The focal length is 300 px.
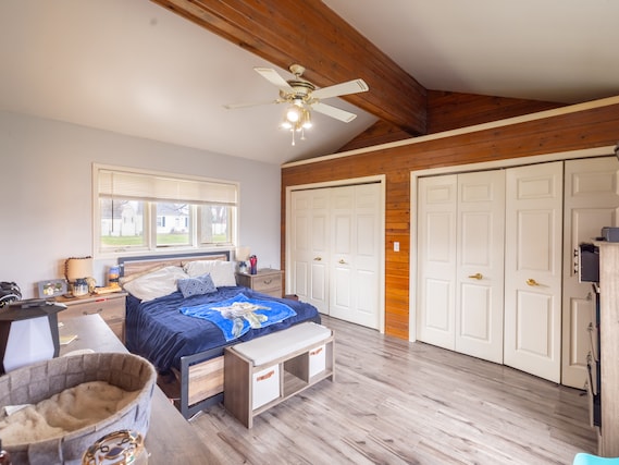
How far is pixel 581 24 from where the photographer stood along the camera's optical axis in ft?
5.91

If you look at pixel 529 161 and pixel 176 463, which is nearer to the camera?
pixel 176 463

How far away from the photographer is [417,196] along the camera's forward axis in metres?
3.67

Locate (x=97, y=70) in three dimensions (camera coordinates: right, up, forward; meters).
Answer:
(-1.79, 1.37, 2.59)

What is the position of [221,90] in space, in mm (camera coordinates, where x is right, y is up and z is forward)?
(-899, 1445, 3115)

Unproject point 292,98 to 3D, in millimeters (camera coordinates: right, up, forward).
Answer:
(-126, 975, 2215)

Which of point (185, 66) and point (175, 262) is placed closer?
point (185, 66)

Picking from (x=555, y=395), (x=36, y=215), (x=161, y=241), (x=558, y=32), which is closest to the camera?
(x=558, y=32)

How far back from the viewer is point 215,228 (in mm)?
4562

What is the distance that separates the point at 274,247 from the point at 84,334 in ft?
12.1

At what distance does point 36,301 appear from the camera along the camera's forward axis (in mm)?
1164

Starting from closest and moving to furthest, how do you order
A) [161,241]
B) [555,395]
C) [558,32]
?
[558,32]
[555,395]
[161,241]

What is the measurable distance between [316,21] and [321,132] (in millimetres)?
2157

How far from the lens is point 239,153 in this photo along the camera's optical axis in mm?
4549

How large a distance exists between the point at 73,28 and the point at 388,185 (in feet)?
10.8

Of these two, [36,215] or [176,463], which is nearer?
[176,463]

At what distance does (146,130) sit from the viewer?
11.8 ft

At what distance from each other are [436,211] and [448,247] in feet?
1.43

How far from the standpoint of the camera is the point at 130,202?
12.3ft

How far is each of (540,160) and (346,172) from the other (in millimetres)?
2245

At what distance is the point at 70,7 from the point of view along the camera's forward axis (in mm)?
2032

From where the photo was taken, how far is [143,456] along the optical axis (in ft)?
2.06

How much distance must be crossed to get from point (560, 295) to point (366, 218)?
7.26ft
